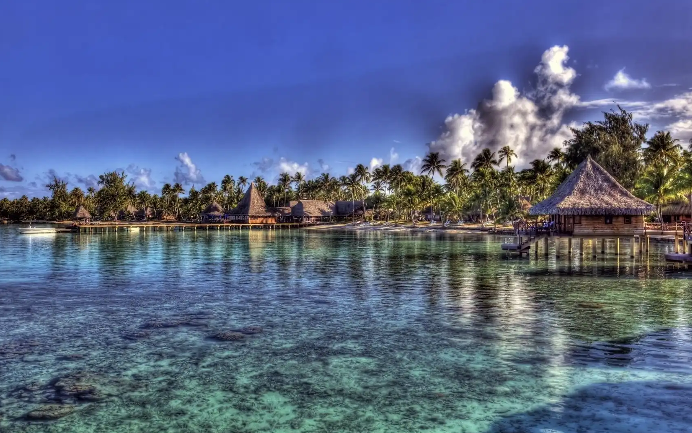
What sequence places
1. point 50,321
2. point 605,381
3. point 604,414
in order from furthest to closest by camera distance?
point 50,321 → point 605,381 → point 604,414

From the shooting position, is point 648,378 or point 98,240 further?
point 98,240

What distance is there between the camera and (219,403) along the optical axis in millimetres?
7417

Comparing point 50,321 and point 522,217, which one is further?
point 522,217

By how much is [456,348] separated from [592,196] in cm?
2174

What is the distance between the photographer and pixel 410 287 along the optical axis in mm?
18960

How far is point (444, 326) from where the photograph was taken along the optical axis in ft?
40.6

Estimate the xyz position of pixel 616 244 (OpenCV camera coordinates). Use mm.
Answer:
(17283, 1785, 32460)

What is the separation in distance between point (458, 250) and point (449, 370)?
2844 cm

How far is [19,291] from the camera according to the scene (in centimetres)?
1808

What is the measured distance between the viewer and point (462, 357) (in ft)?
31.8

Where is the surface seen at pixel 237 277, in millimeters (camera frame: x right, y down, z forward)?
(-4856, 2716, 22300)

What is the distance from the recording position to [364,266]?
26637 mm

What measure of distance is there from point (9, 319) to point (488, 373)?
12.4 metres

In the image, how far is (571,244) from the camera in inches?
1183

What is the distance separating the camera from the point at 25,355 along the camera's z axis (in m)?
9.75

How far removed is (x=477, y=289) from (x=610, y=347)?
26.3ft

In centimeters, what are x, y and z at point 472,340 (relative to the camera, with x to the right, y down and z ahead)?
(275, 269, 1097)

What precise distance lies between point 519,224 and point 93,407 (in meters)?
37.2

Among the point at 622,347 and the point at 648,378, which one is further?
the point at 622,347

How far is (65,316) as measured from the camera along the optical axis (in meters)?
13.7

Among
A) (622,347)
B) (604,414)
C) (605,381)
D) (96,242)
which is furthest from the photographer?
(96,242)

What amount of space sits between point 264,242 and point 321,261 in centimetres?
2009
